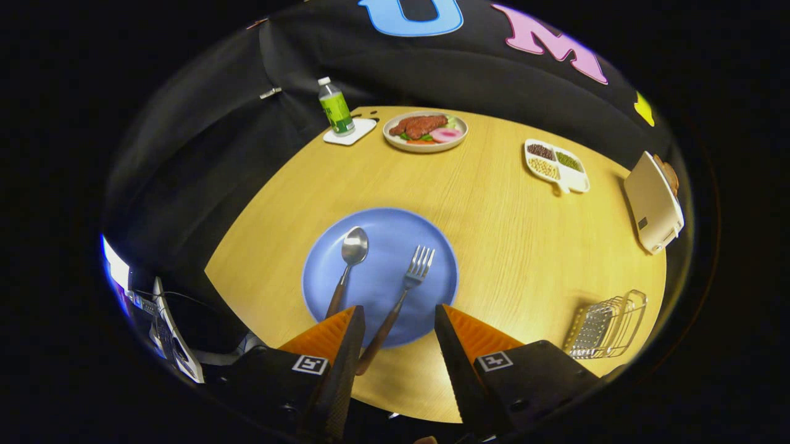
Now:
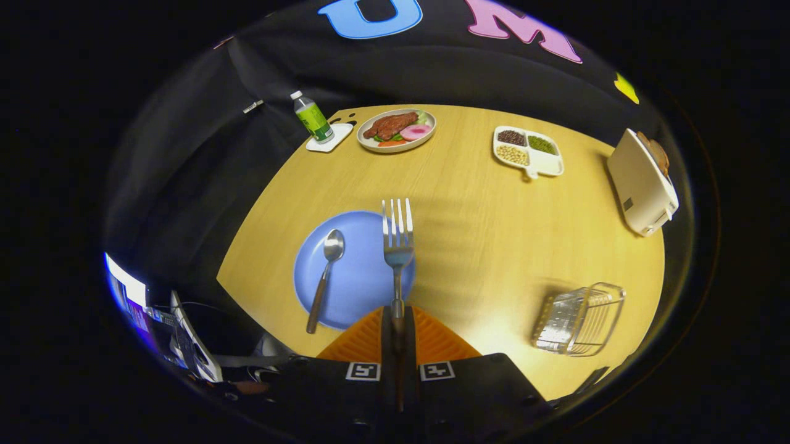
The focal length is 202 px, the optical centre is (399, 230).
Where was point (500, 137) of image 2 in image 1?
[530, 149]
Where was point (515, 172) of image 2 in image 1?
[545, 185]
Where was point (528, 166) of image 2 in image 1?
[559, 180]
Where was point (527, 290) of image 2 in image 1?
[561, 302]
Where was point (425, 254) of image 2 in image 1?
[462, 261]
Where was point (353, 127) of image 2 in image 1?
[376, 123]
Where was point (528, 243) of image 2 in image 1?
[561, 255]
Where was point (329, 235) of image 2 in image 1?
[350, 233]
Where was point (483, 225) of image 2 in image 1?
[520, 234]
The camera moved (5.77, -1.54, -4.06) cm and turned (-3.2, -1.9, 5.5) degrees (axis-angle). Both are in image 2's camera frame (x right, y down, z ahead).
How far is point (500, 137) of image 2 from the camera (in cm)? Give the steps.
Same point in image 1: (530, 149)
Lens distortion: too large to triangulate
Depth by eye: about 38.4 cm
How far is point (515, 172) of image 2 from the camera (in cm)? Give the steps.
Same point in image 1: (545, 185)
Lens distortion: too large to triangulate
Depth by eye: about 33.6 cm
